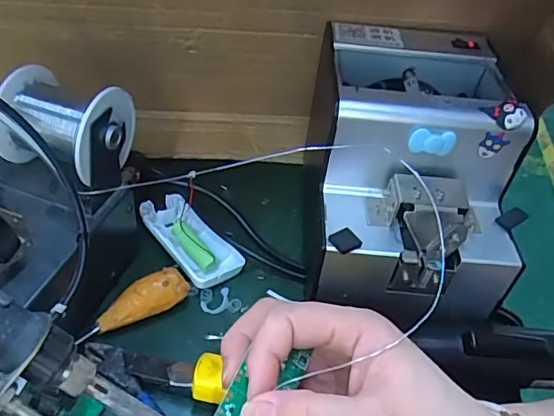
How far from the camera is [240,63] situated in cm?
43.5

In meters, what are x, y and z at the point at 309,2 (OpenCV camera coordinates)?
(0.024, -0.153, 0.374)

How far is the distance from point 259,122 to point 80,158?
9.02 inches

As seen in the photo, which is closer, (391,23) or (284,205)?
(391,23)

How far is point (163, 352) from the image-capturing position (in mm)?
340

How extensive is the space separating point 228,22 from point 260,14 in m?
0.03

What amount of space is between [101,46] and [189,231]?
170 millimetres

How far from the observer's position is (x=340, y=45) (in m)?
0.36

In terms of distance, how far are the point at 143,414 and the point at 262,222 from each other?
0.798ft

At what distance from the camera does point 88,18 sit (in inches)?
14.87

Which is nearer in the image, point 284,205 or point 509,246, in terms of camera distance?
point 509,246

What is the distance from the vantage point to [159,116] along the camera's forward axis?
1.600 ft

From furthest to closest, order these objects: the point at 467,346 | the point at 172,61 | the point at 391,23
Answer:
the point at 172,61
the point at 391,23
the point at 467,346

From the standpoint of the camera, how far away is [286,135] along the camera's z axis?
1.659 feet

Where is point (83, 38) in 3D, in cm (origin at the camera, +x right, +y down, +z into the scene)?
(-15.5, -13.6, 40.0)

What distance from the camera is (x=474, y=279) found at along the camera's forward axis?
1.063 ft

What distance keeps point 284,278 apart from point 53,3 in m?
0.27

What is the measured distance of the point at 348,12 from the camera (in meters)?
0.39

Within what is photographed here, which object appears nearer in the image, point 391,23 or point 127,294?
point 127,294

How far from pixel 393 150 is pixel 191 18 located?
187 mm

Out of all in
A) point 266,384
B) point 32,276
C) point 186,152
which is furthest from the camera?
point 186,152

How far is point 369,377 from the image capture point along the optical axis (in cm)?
23.2

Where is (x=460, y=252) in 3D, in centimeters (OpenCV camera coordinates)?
(11.4, 2.8, 31.9)
